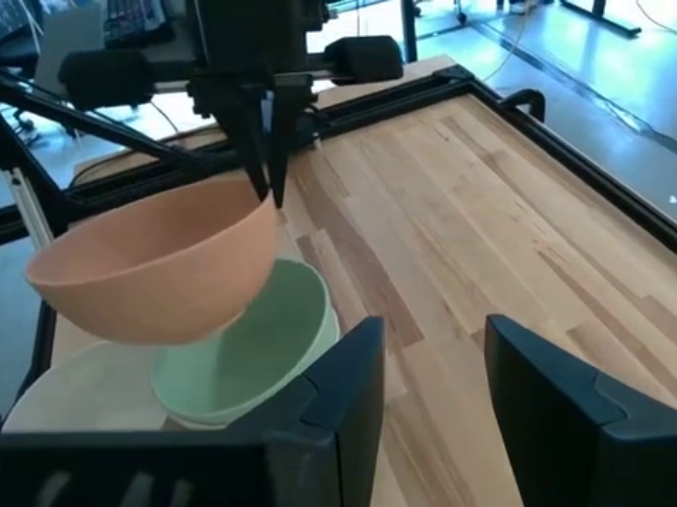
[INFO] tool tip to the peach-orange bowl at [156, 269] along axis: 13 centimetres.
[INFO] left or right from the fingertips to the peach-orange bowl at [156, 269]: Left.
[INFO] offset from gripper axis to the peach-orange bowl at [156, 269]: Left by 14 centimetres / down by 4 centimetres.
